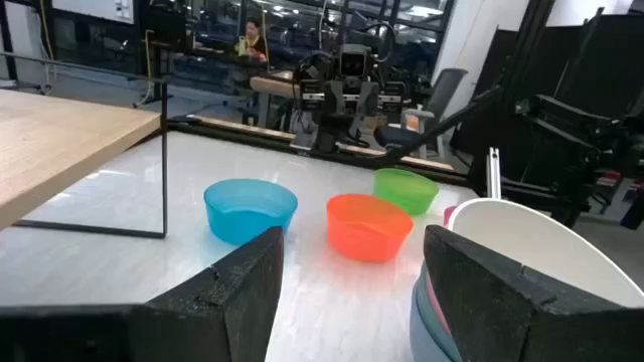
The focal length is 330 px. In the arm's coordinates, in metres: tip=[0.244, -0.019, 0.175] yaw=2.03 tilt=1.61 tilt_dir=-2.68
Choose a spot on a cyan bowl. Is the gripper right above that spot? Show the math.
Cyan bowl: pixel (248, 209)
Going straight down, the gripper lands: below the picture
Gap right in the picture: about -0.090 m
Gap up in the picture: about 0.318 m
Picture right, in the arm's axes = (cos(yaw), sin(yaw)) = (cos(2.03), sin(2.03)) = (-0.443, 0.896)
Picture up, in the arm's axes = (-sin(yaw), cos(yaw)) = (-0.896, -0.443)
Move = gap right * picture right + gap up * picture up = -0.090 * (-0.443, 0.896) + 0.318 * (-0.896, -0.443) = (-0.245, -0.222) m
Target = tip + move = (0.244, -0.019) + (-0.245, -0.222) = (-0.001, -0.241) m
Distance to move = sqrt((-0.245)^2 + (-0.222)^2) = 0.331 m
Lined up (within 0.02 m)? 0.331 >= 0.02, so no
